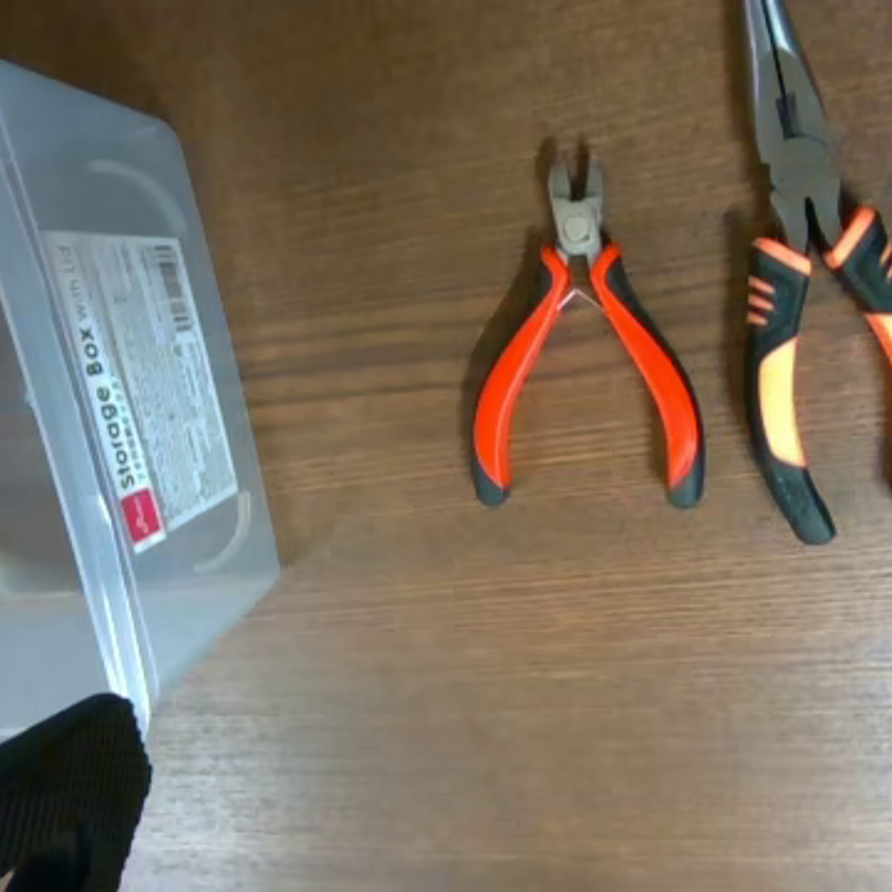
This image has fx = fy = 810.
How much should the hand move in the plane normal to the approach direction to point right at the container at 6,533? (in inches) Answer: Left: 8.1 inches; down: 3.6 inches.
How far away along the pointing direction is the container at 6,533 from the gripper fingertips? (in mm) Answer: Roughly 196 millimeters.
